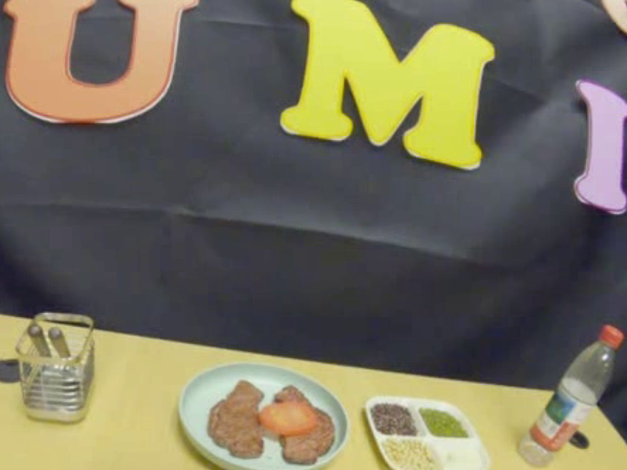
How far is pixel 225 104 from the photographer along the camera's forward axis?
710 mm

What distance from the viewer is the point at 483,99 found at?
0.78 meters

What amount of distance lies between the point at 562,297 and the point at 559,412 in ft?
1.47

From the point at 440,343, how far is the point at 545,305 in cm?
27.4

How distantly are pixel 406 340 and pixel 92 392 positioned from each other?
575 mm

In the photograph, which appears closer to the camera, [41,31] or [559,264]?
[41,31]

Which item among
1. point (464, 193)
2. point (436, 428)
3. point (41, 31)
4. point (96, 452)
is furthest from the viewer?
point (464, 193)

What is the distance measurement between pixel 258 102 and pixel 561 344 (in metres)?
0.85

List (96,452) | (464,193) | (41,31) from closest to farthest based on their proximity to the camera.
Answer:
(96,452) → (41,31) → (464,193)

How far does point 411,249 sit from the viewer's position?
801mm

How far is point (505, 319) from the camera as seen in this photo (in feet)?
2.85

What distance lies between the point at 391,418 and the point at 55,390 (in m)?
0.42

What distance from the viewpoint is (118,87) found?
66.5 centimetres

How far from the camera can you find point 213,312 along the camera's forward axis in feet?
2.50

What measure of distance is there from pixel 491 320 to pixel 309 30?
0.69 m

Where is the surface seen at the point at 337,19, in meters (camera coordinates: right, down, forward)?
(0.076, -0.436, 0.711)

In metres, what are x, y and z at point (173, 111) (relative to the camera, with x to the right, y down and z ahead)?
(-0.208, -0.239, 0.695)

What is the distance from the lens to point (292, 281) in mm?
775

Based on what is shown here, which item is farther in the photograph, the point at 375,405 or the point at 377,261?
the point at 377,261

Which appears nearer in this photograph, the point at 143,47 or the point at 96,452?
the point at 96,452

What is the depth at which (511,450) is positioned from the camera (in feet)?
1.78

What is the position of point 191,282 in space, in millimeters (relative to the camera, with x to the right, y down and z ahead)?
(-204, 90, 746)

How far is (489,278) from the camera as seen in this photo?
841 mm
